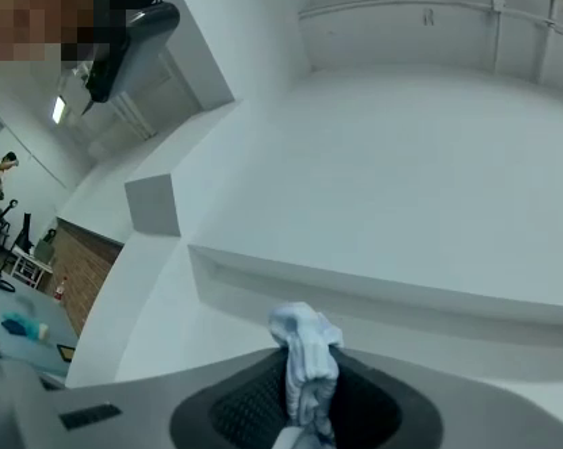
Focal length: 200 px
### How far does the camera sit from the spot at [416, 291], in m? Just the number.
0.337

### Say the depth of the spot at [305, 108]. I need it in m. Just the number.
0.965

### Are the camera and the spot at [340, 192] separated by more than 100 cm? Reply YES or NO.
NO

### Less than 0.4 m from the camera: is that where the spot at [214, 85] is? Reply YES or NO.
NO

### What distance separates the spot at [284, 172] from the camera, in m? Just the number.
0.668

